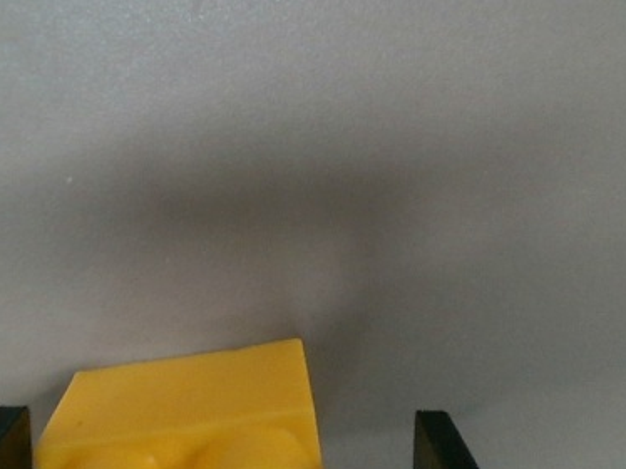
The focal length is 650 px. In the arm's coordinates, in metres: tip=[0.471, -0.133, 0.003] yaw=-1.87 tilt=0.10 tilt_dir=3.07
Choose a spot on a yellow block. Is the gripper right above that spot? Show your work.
Yellow block: at (181, 463)
Going straight down, the gripper lands at: (225, 423)
Error right in the picture ≈ -0.008 m
Error up in the picture ≈ 0.006 m (measured in the arm's xy plane; from this camera angle, the point appears below the landing spot)
Picture right, in the arm's axes = (cos(yaw), sin(yaw)) = (cos(-1.87), sin(-1.87)) = (-0.295, -0.956)
Picture up, in the arm's axes = (-sin(yaw), cos(yaw)) = (0.956, -0.295)
Move = error right × picture right + error up × picture up = -0.008 × (-0.295, -0.956) + 0.006 × (0.956, -0.295) = (0.008, 0.006) m
New position = tip + move = (0.471, -0.133) + (0.008, 0.006) = (0.479, -0.127) m
Distance to move = √(0.008² + 0.006²) = 0.010 m
Lined up (within 0.02 m)? 0.010 < 0.02, so yes
